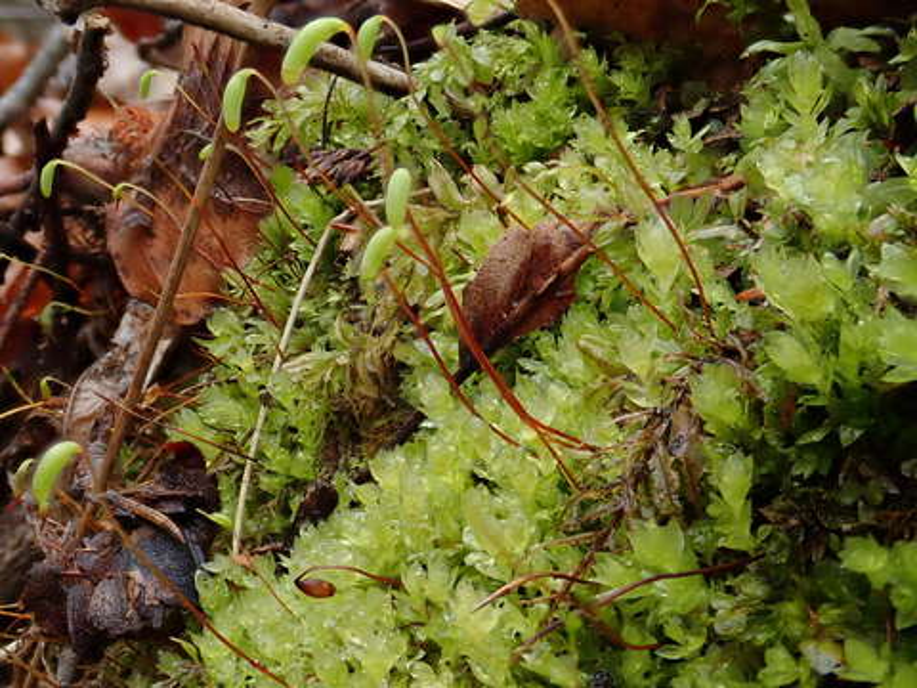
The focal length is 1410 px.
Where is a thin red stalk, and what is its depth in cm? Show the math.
Pixel: (478, 348)
Edges: (409, 213), (585, 450)
Apparent span = √((585 - 409)² + (450 - 213)²) = 295 px
Physical span ≈ 2.5 cm
Depth = focal length · physical span / apparent span = 1410 · 2.5 / 295 = 11.9 cm
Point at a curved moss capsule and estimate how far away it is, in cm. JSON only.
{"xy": [52, 471], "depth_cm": 11.7}
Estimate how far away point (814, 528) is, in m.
0.099
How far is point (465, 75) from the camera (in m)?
0.145
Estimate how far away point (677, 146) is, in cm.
12.8
